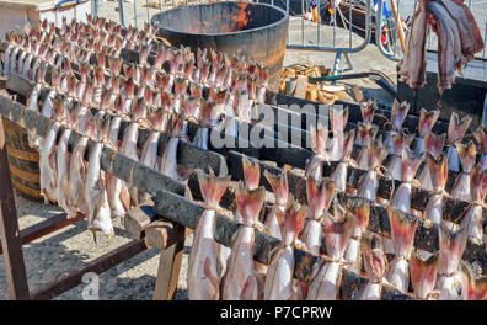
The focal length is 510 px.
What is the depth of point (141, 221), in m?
1.70
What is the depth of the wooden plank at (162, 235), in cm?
168.4
